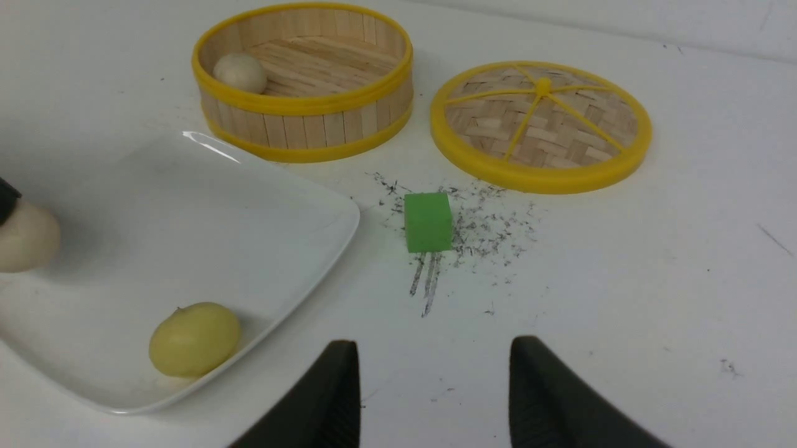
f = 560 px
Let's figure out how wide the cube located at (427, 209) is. approximately 0.037 m
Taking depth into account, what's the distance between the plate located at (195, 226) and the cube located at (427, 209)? approximately 0.193 m
